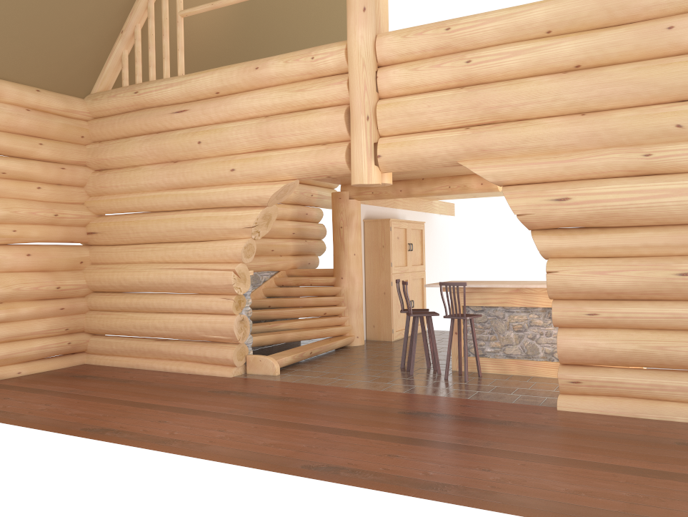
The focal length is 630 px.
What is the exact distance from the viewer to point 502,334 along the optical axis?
350 inches

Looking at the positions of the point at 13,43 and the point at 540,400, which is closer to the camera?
the point at 540,400

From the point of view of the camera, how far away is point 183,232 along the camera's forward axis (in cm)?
957

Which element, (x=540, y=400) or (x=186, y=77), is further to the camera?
(x=186, y=77)

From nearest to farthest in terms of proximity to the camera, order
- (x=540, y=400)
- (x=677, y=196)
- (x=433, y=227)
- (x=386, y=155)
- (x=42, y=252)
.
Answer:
(x=677, y=196)
(x=540, y=400)
(x=386, y=155)
(x=42, y=252)
(x=433, y=227)

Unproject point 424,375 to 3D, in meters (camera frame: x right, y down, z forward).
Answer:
(1.13, 1.64, 8.87)

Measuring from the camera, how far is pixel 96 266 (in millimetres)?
10486

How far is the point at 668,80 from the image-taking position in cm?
634

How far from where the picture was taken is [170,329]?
31.5 feet

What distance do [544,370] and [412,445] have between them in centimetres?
360

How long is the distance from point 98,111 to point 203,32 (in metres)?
2.45

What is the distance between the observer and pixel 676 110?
20.7ft

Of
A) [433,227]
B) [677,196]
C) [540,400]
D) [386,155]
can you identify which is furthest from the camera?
[433,227]

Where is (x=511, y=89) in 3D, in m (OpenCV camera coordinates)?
(1.88, -1.89, 7.09)

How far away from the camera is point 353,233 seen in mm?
11942

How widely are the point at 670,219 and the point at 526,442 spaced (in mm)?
2714

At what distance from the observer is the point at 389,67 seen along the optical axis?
792cm

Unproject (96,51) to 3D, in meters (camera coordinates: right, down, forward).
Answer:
(-3.97, -3.30, 10.13)

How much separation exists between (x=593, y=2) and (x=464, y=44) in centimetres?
145

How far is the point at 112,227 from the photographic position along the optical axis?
10.2 meters

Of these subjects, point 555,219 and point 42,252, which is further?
point 42,252

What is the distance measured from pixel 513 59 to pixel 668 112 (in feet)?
5.71

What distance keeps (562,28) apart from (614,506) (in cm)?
500
